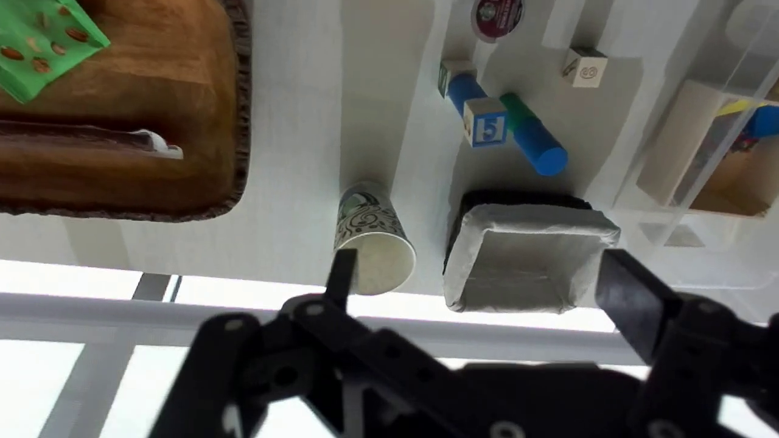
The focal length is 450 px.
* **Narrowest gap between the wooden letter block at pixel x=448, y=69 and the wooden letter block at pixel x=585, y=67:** 10 centimeters
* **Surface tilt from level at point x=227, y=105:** 55 deg
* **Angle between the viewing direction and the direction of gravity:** 38 deg
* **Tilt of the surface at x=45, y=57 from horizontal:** 4 deg
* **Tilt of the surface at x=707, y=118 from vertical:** 12 deg
